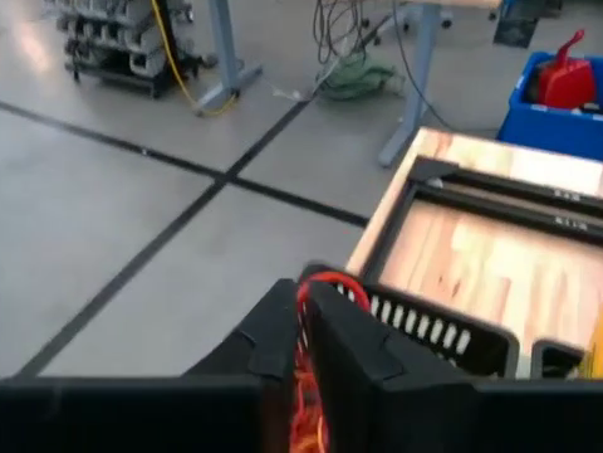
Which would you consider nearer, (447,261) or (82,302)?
(447,261)

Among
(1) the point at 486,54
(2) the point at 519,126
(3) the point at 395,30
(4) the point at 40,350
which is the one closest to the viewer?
(4) the point at 40,350

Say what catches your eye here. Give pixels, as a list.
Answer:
- red rubber band (329, 277)

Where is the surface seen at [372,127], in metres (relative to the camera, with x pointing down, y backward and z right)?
(-0.550, -2.318, 0.389)

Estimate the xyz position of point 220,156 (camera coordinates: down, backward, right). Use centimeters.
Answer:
(-37.7, -217.6, -44.2)

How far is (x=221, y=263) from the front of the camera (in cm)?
163.1

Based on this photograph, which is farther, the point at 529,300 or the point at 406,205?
the point at 406,205

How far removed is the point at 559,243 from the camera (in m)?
0.524

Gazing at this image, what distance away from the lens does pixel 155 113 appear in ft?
8.375

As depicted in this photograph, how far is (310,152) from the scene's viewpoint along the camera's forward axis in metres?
2.172

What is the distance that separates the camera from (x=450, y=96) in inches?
97.88

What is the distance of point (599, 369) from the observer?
0.563ft

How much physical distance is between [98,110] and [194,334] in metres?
1.947

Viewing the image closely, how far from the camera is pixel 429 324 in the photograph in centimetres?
22.4

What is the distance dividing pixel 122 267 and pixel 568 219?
1547 mm

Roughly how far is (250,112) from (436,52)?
1.438 m

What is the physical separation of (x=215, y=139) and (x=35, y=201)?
100.0cm

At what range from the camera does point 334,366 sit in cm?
7.7
